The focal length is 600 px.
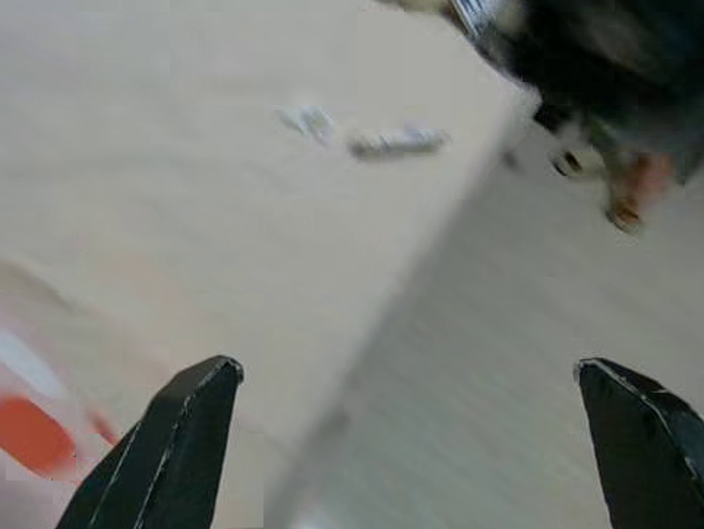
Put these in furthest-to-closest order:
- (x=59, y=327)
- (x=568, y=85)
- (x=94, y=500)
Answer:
1. (x=59, y=327)
2. (x=568, y=85)
3. (x=94, y=500)

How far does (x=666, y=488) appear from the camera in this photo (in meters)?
0.08

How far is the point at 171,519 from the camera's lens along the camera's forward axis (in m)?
0.08

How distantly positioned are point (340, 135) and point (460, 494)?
547mm

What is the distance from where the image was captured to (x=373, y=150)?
2.404 feet

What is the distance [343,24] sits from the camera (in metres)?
0.96

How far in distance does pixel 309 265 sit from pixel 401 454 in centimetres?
43.0

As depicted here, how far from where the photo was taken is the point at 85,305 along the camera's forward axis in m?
0.46

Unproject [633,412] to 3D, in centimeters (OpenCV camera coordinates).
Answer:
(4.4, 2.3, 9.2)

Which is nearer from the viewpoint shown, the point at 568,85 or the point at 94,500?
the point at 94,500

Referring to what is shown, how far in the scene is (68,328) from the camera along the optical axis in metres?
0.44

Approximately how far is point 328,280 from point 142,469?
51.0 cm

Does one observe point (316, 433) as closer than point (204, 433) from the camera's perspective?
No

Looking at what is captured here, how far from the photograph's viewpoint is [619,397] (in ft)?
0.32

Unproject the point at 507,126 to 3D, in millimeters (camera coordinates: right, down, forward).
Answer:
(233, -206, 891)

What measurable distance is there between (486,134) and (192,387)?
0.82m

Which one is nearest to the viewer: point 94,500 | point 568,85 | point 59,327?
point 94,500

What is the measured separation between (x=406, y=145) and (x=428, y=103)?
132 millimetres

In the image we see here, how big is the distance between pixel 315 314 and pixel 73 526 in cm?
48.2

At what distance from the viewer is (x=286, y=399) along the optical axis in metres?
0.47

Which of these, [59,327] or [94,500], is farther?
[59,327]

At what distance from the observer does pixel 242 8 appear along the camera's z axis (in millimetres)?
869

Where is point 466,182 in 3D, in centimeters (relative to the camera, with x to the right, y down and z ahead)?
(14.6, -10.4, 75.9)
